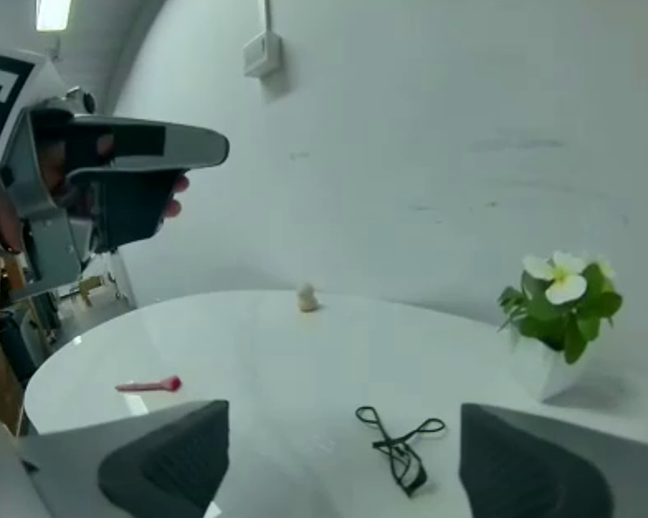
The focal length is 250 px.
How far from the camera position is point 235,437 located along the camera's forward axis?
0.199 metres

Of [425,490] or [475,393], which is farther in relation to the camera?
[475,393]

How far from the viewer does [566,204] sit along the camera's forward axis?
250mm

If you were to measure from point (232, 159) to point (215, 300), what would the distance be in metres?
0.403

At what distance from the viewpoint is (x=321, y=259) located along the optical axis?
557 millimetres

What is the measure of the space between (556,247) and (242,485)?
456 mm

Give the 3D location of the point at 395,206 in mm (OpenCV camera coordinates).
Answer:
(123, -93, 418)

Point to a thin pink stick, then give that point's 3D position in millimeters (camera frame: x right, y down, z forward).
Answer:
(151, 383), at (-249, 170, 292)

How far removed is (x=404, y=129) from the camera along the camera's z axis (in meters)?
0.377

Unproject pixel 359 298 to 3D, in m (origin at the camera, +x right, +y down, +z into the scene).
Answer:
(0.073, 0.082, 0.503)

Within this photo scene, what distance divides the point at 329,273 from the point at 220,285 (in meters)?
0.567

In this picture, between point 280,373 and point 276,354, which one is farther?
point 276,354

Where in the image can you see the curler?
(400, 444)

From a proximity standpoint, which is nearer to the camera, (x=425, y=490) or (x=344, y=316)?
(x=425, y=490)

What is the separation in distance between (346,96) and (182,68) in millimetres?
831

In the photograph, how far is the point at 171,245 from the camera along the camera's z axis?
1.229m

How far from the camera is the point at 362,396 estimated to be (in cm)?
23.5

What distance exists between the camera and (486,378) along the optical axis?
219 mm

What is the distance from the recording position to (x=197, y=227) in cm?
95.1
